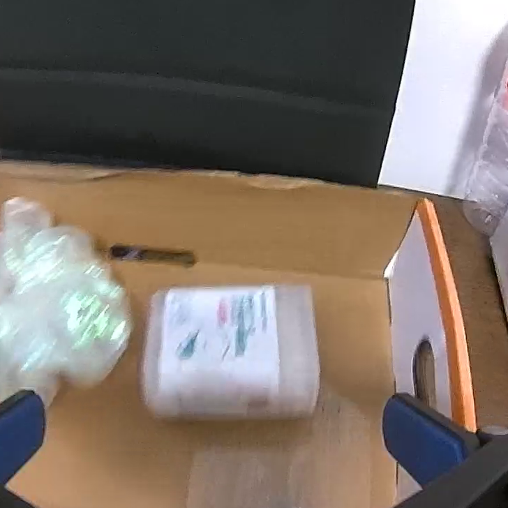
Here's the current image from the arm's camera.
For horizontal centring in the image, the crumpled iridescent plastic bag @ (x=13, y=322) has to move to the right.
If the robot picked up the open cardboard box @ (x=432, y=273), it would carry it to the white wipes pack @ (x=233, y=353) by moving it to the left in the frame.
Vertical direction in the photo, the white wipes pack @ (x=233, y=353) to the open cardboard box @ (x=432, y=273): up.
